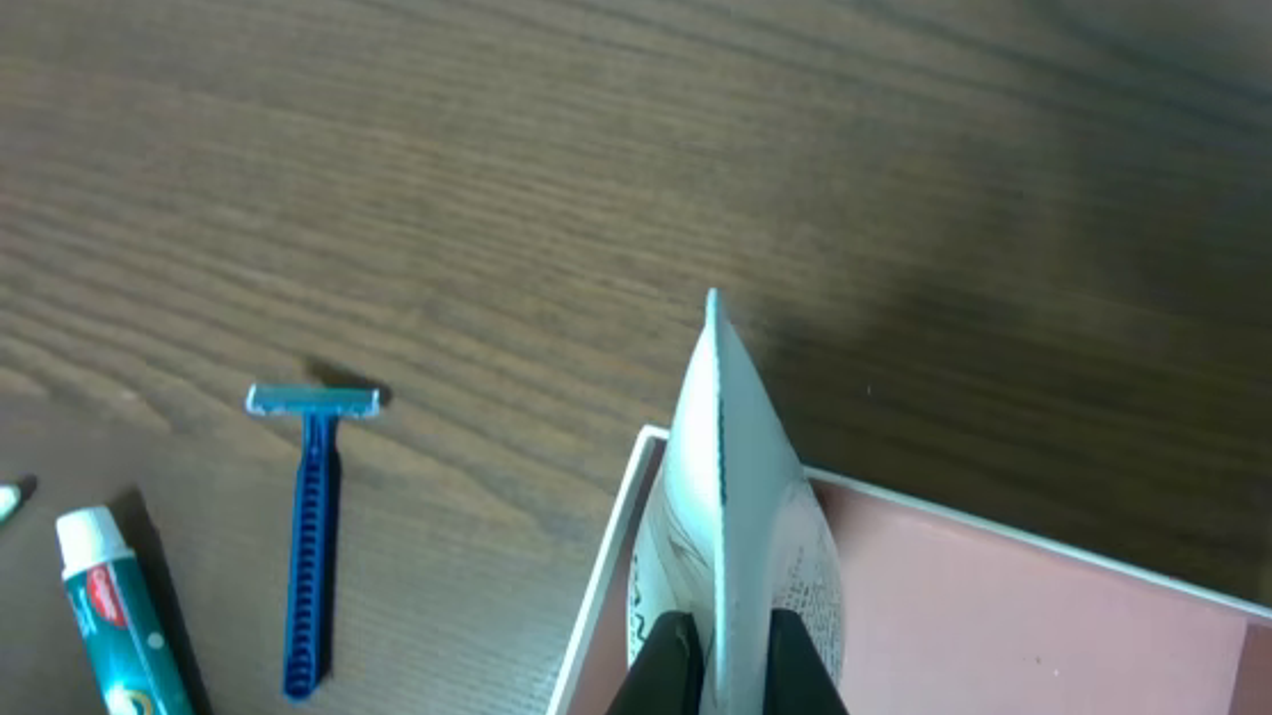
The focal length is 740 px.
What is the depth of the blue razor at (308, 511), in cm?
27.4
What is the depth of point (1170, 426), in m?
0.251
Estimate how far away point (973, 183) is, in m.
0.272
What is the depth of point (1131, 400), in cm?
25.4
